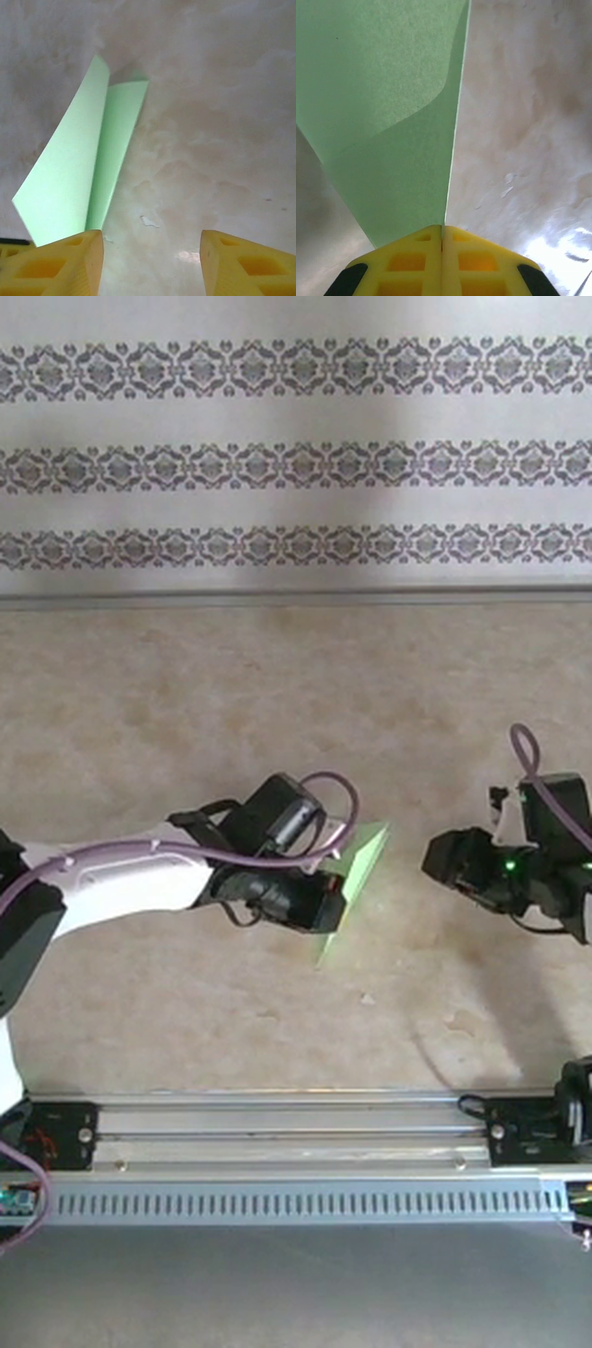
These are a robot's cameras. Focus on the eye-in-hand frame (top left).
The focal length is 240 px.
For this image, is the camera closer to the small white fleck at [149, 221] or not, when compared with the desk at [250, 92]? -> no
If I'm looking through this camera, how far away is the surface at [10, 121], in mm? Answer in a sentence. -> Looking through the camera, the surface at [10, 121] is about 323mm away.
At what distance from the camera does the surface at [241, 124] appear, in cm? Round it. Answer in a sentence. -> In camera coordinates, the surface at [241, 124] has a depth of 13cm.
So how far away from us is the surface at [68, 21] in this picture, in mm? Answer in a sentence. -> Along the camera's viewing axis, the surface at [68, 21] is 227mm out.
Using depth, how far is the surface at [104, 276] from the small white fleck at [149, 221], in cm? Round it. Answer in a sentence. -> In the real scene, the surface at [104, 276] and the small white fleck at [149, 221] are separated by 8cm, point to point.
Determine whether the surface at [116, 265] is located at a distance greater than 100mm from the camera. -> yes
